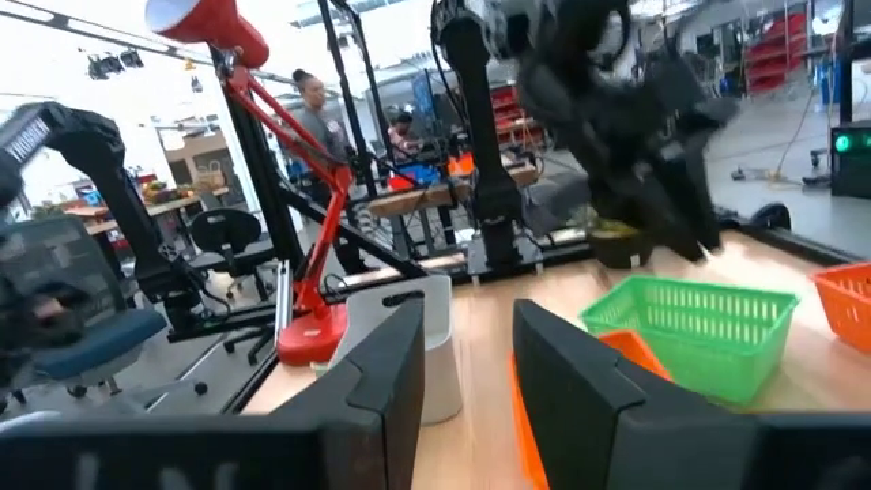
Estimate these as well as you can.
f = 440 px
**If the hand keeps moving straight where it points, how far until the fingertips are level with the green basket at (712, 327)? Round it.**
Roughly 29cm

**Give the horizontal offset in the image from the fingertips to the green basket at (712, 327). Round it.**
27cm right

**For the tool to point directly at the green basket at (712, 327), does it move up or down in the camera picture?**
Down

